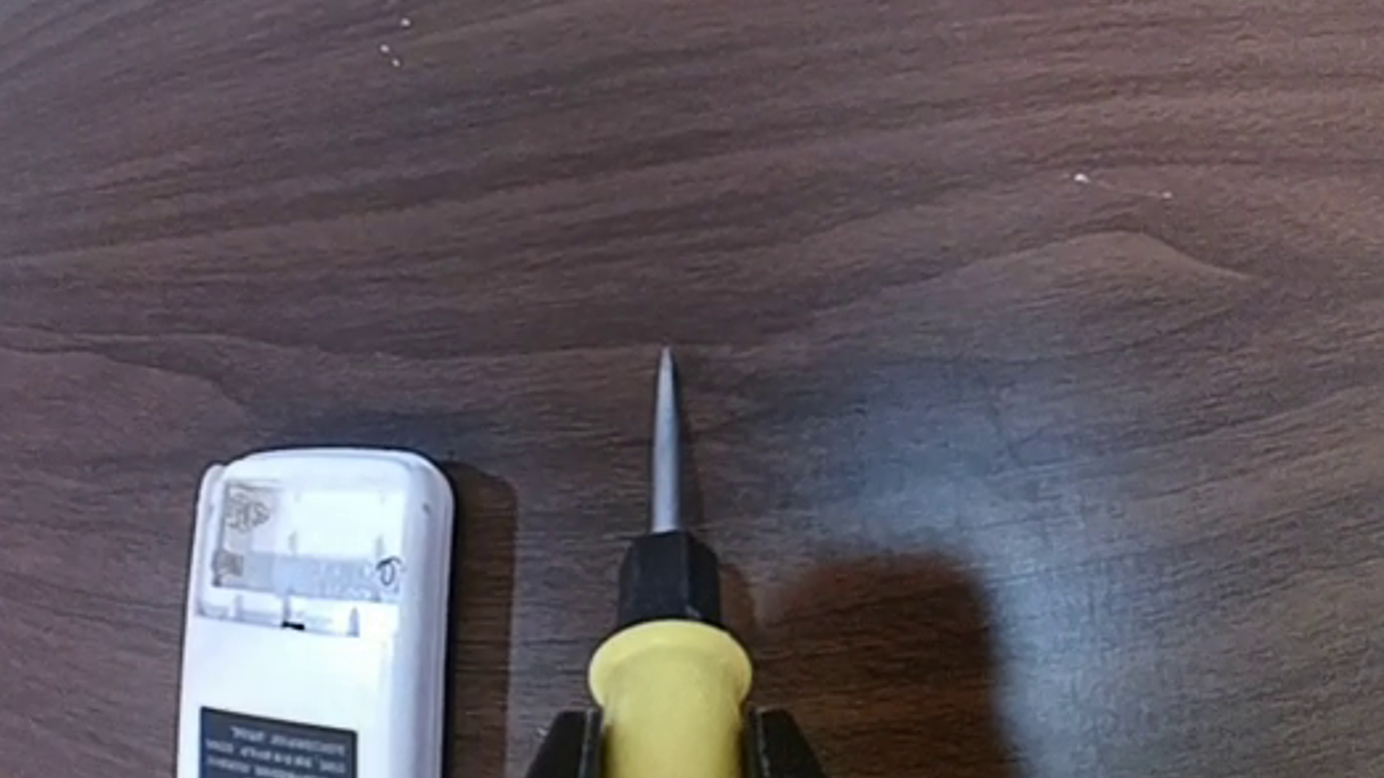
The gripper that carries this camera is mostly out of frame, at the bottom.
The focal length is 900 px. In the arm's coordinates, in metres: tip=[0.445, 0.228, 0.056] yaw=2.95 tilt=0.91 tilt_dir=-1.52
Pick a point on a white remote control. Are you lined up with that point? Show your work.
White remote control: at (313, 654)
Going straight down, the gripper lands at: (673, 753)
Offset right in the picture ≈ -0.072 m
Offset up in the picture ≈ 0.011 m
Picture right, in the arm's axes = (cos(yaw), sin(yaw)) = (cos(2.95), sin(2.95)) = (-0.982, 0.190)
Picture up, in the arm's axes = (-sin(yaw), cos(yaw)) = (-0.190, -0.982)
Move = offset right * picture right + offset up * picture up = -0.072 * (-0.982, 0.190) + 0.011 * (-0.190, -0.982) = (0.069, -0.024) m
Goal = tip + move = (0.445, 0.228) + (0.069, -0.024) = (0.514, 0.204) m
Length of the move = sqrt(0.069^2 + (-0.024)^2) = 0.073 m
Lined up (within 0.02 m)? 0.073 >= 0.02, so no
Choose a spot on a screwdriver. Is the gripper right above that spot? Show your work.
Screwdriver: at (673, 676)
Going straight down, the gripper lands at: (673, 753)
Offset right in the picture ≈ 0.003 m
Offset up in the picture ≈ 0.010 m
Picture right, in the arm's axes = (cos(yaw), sin(yaw)) = (cos(2.95), sin(2.95)) = (-0.982, 0.190)
Picture up, in the arm's axes = (-sin(yaw), cos(yaw)) = (-0.190, -0.982)
Move = offset right * picture right + offset up * picture up = 0.003 * (-0.982, 0.190) + 0.010 * (-0.190, -0.982) = (-0.005, -0.009) m
Goal = tip + move = (0.445, 0.228) + (-0.005, -0.009) = (0.440, 0.219) m
Length of the move = sqrt((-0.005)^2 + (-0.009)^2) = 0.010 m
Lined up (within 0.02 m)? 0.010 < 0.02, so yes
